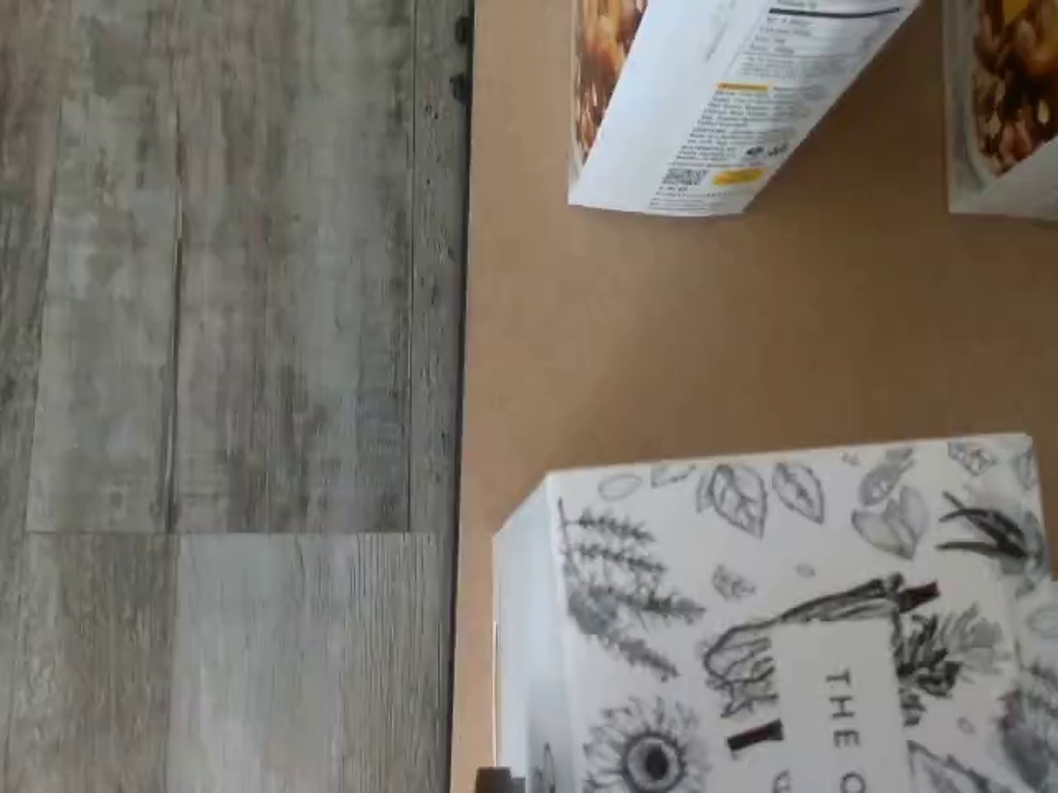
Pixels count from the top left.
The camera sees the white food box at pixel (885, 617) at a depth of 12.2 cm.
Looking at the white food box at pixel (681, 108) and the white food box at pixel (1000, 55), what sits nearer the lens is the white food box at pixel (681, 108).
